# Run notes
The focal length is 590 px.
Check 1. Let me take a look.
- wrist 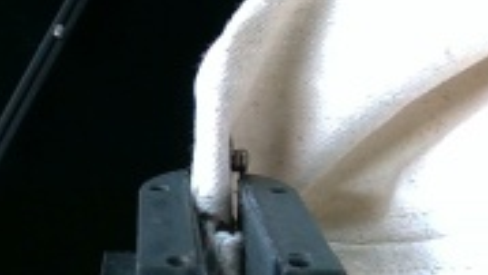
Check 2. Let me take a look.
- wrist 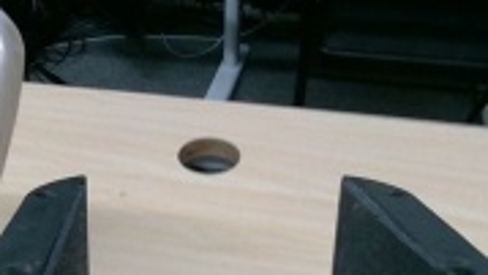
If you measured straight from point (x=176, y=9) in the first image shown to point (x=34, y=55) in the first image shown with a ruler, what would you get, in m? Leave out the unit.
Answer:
0.32
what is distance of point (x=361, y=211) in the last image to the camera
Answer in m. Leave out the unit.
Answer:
0.09
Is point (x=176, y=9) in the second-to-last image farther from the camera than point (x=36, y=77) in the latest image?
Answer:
No
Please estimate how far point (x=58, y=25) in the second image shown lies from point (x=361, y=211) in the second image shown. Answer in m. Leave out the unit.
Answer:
1.98
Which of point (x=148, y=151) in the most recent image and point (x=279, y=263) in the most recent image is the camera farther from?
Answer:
point (x=148, y=151) in the most recent image
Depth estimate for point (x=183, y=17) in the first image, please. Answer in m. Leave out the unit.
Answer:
1.28
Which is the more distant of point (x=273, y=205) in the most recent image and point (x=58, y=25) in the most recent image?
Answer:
point (x=58, y=25) in the most recent image
